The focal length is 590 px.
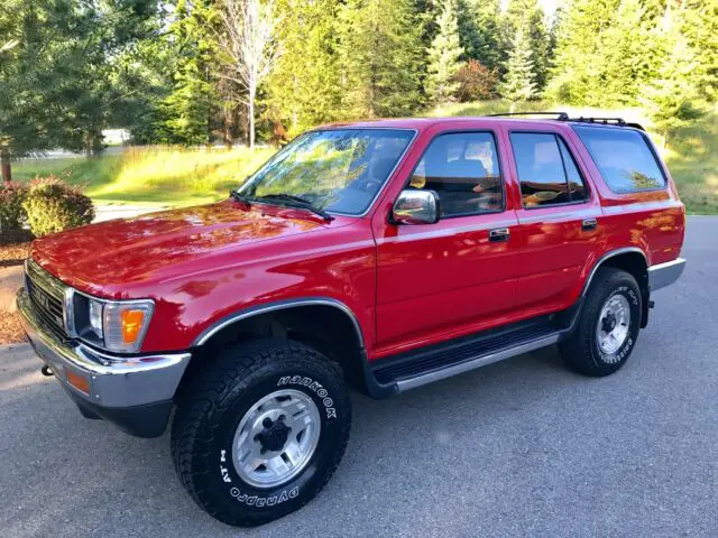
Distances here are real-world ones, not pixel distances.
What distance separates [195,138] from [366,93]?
12.4m

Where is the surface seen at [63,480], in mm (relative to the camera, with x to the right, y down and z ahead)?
(-1651, 1181, 3309)

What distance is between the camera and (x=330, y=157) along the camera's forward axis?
397 cm

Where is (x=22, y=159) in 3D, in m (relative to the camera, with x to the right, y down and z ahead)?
(-4.68, -1.52, 8.26)

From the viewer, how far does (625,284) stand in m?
4.81

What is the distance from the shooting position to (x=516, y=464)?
11.6ft

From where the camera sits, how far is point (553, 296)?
4445 mm

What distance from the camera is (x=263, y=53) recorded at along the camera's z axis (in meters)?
28.0

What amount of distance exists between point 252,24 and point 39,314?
83.3 ft

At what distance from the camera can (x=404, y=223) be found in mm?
3365

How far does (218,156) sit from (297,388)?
22.1m

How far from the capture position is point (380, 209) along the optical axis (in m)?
3.35

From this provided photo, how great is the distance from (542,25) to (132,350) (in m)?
73.3

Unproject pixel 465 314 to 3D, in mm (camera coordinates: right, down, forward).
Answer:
(692, 296, 3865)

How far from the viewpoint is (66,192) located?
8.40m

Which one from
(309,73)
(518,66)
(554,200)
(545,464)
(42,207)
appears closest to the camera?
(545,464)

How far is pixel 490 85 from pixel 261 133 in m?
22.0

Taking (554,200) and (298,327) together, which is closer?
(298,327)

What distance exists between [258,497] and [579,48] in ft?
190

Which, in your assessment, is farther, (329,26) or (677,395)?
(329,26)

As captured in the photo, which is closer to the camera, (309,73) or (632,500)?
(632,500)

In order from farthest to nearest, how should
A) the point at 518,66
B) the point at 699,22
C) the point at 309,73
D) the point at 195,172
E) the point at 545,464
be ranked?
the point at 518,66
the point at 699,22
the point at 309,73
the point at 195,172
the point at 545,464

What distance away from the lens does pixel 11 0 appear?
257 inches
